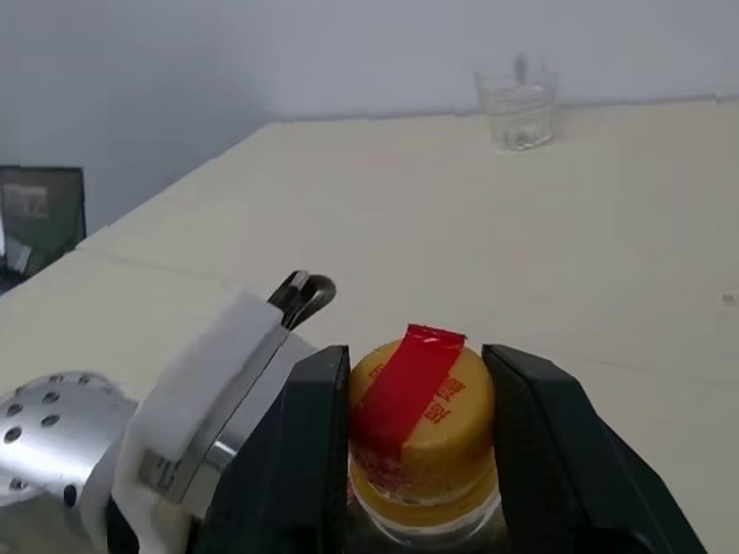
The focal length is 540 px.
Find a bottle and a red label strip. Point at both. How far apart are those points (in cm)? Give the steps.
Bottle: at (420, 507), depth ≈ 9.4 cm
Red label strip: at (390, 409), depth ≈ 8.8 cm
Gap in the image plane ≈ 1.9 cm
Depth gap = 9.4 - 8.8 = 0.6 cm
Distance = √(gap in the image plane² + depth gap²) = √(1.9² + 0.6²) = 2.0 cm
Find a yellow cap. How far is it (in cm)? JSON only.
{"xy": [442, 474], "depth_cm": 8.6}
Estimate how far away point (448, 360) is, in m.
0.092
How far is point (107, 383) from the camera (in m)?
0.213
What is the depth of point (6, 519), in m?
0.178
